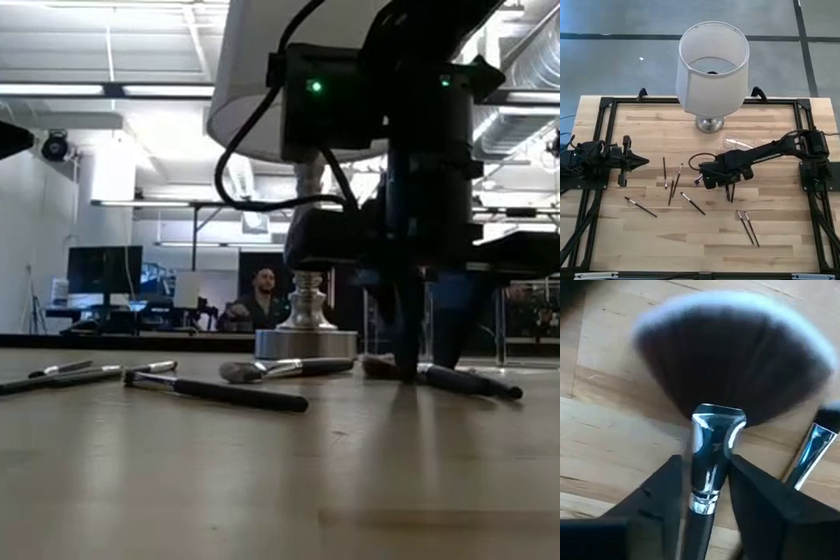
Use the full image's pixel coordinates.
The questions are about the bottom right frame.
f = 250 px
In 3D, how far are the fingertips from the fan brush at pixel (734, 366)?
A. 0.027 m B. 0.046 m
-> B
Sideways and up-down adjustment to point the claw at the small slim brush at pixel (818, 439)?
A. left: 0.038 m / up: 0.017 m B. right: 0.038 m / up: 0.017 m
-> B
